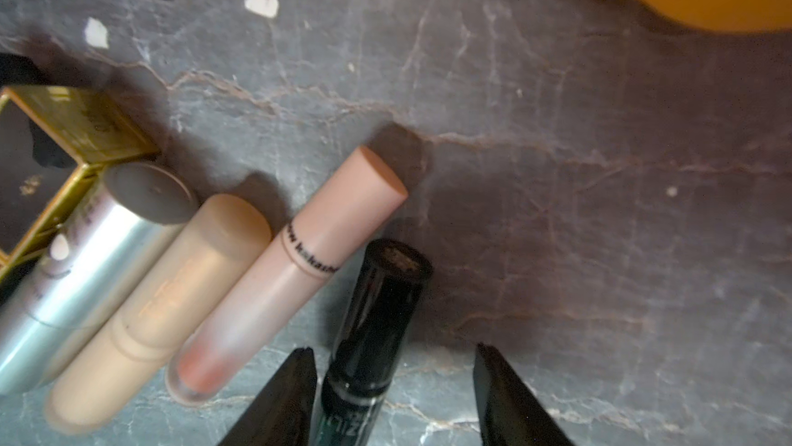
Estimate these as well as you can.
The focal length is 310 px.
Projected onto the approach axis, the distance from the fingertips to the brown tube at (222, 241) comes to 0.2 in.
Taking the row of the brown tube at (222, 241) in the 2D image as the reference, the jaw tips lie below it.
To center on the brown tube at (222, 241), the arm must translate left.
